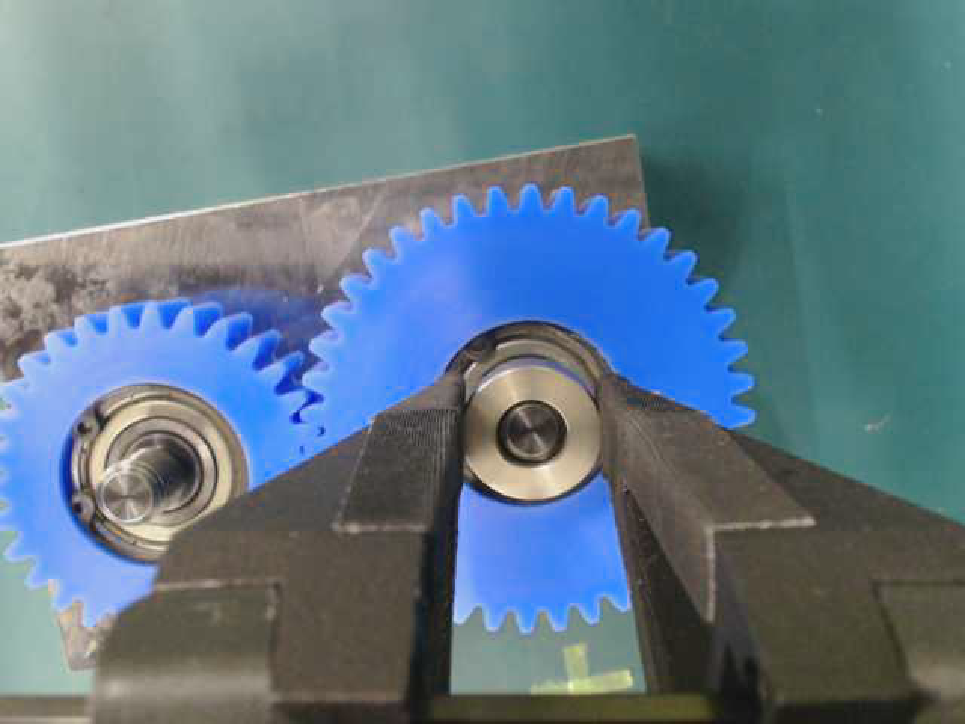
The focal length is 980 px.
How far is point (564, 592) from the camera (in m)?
0.182
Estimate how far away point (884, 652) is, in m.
0.078
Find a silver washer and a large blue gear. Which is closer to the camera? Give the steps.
Silver washer: pixel (534, 432), depth ≈ 15.2 cm
Large blue gear: pixel (634, 285), depth ≈ 17.4 cm
Depths: 15.2 < 17.4
Closer to the camera: silver washer
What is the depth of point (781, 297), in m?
0.239
